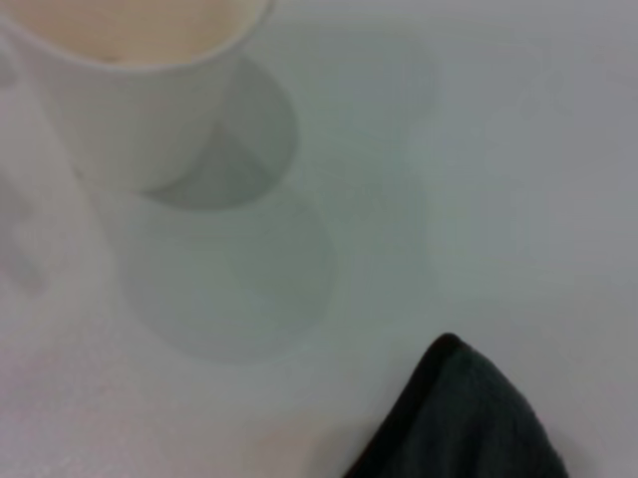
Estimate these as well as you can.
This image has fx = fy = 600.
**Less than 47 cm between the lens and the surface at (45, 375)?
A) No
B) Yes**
B)

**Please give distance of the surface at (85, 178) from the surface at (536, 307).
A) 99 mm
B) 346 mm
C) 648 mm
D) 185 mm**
D)

